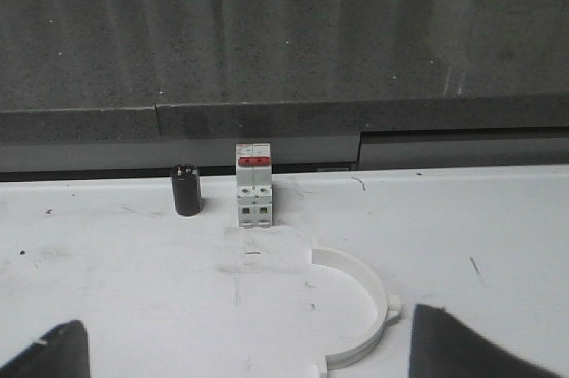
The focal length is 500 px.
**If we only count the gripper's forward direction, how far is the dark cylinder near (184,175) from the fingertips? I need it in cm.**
39.5cm.

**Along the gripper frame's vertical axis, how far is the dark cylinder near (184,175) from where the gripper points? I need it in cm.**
Down 6.6cm.

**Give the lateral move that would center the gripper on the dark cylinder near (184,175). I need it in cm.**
Left 6.6cm.

